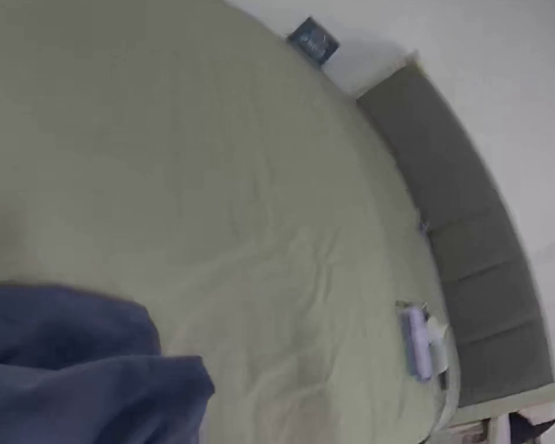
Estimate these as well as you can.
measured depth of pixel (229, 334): 25.8 cm
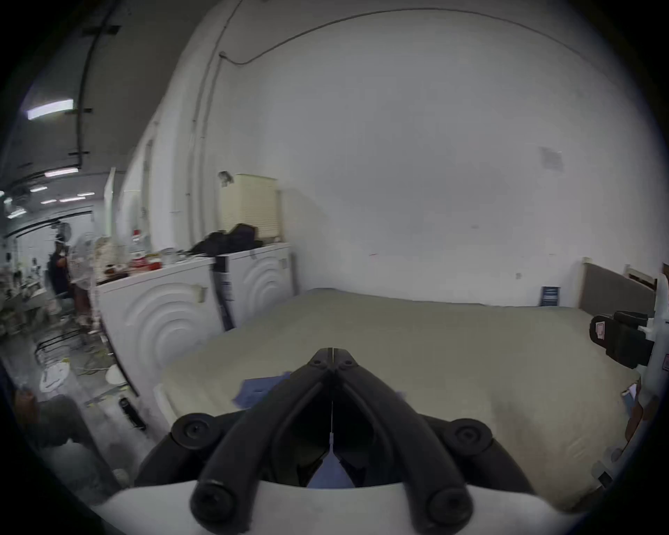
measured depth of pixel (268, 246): 118.4 cm
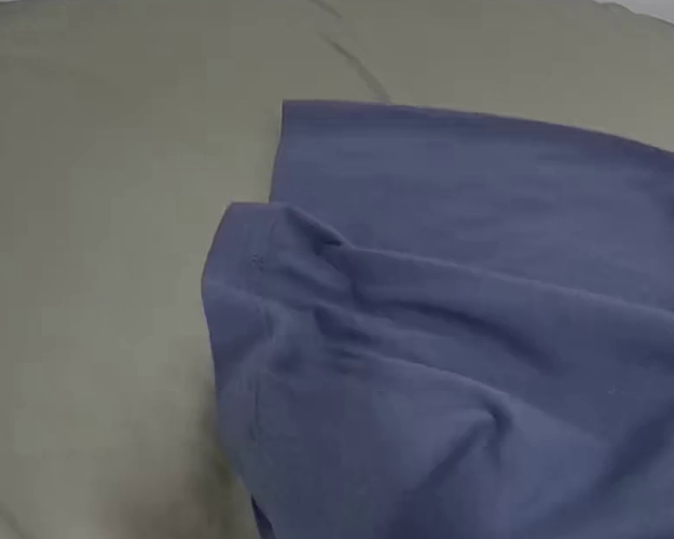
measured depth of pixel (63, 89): 35.8 cm
